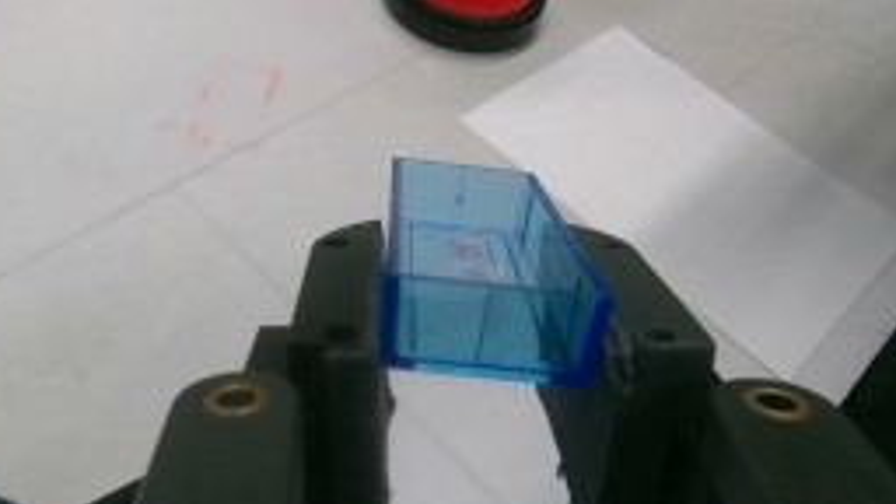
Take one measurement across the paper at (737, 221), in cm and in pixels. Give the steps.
Physical span ≈ 14.6 cm
Opposite edges: (543, 74), (850, 307)
Span in the image = √((850 − 543)² + (307 − 74)²) = 385 px
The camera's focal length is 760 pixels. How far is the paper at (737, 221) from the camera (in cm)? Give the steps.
Distance = focal length × physical span ÷ span in the image = 760 × 14.6 ÷ 385 = 28.8 cm
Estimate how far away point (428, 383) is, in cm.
22.3
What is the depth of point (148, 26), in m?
0.286
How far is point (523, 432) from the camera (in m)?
0.220
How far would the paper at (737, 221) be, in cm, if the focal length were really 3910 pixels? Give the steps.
Distance = focal length × physical span ÷ span in the image = 3910 × 14.6 ÷ 385 = 148.3 cm
